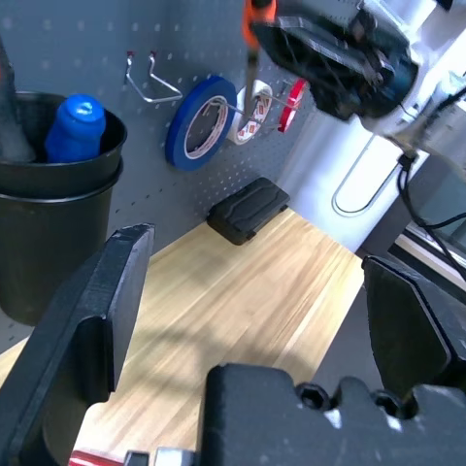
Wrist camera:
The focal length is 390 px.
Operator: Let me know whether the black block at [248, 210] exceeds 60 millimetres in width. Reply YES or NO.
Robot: YES
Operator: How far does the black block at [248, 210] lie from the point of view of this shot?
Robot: 69.4 centimetres
